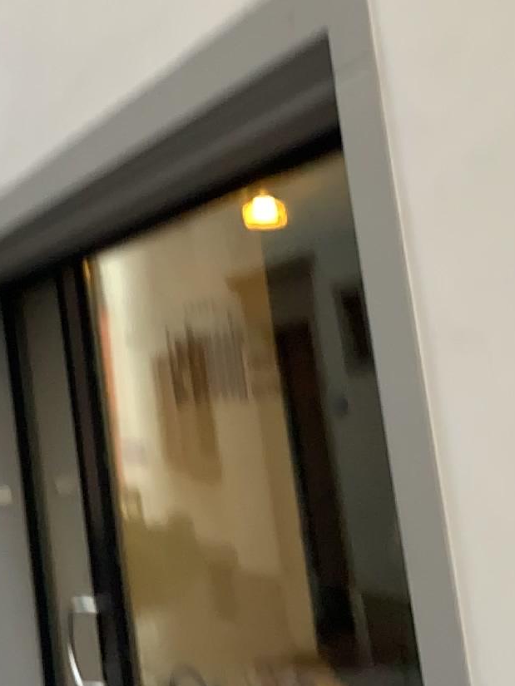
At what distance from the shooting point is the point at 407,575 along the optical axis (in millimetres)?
2388

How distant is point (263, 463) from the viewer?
16.2 feet

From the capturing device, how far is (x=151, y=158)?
11.0ft

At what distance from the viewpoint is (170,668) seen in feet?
15.6

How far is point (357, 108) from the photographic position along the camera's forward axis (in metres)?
2.37

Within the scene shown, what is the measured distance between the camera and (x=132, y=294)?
15.7 ft

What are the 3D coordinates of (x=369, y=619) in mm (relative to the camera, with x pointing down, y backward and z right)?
(1014, -5066, 411)

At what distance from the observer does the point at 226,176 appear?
3199 millimetres

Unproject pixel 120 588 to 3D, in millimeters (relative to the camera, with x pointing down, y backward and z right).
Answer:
(852, -4739, -480)

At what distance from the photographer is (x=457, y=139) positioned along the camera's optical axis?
209 centimetres

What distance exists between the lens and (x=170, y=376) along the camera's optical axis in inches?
189
